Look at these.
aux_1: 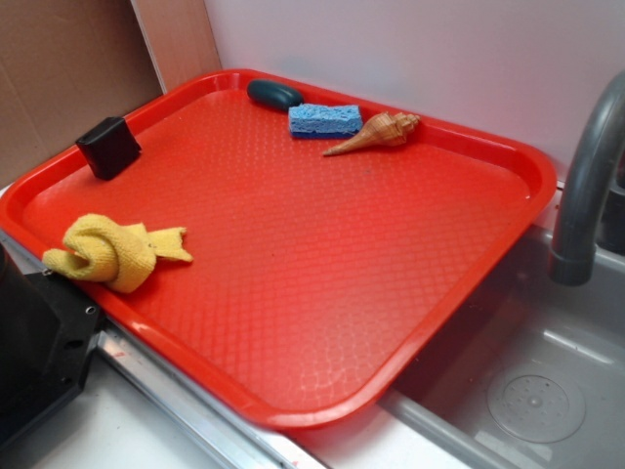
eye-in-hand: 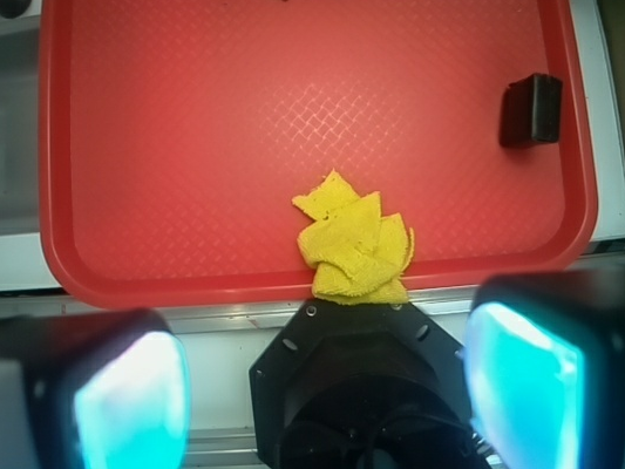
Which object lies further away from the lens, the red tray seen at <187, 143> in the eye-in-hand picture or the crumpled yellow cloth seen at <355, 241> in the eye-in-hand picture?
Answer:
red tray
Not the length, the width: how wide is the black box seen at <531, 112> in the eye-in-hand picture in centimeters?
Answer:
4.3
